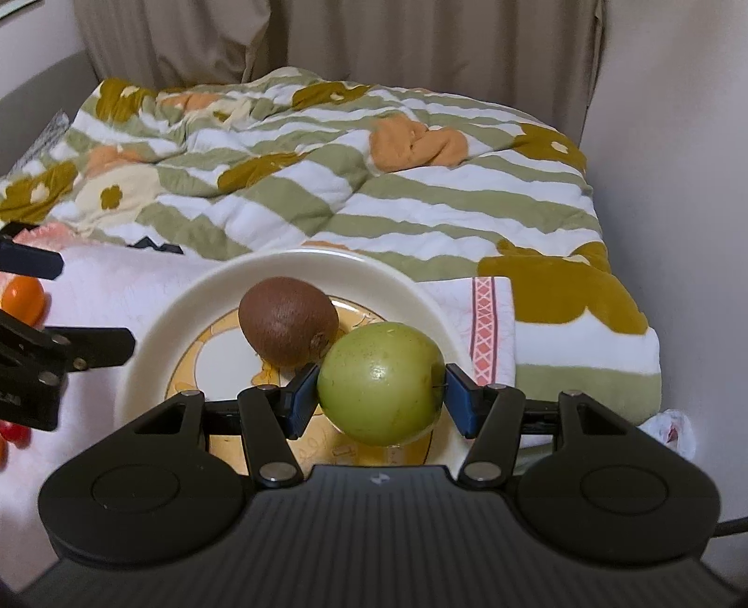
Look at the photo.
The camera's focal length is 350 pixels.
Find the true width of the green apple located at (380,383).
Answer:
roughly 0.046 m
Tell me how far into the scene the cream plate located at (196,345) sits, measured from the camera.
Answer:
roughly 0.206 m
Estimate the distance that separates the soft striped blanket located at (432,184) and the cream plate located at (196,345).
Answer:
roughly 0.556 m
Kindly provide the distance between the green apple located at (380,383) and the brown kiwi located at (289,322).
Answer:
roughly 0.083 m
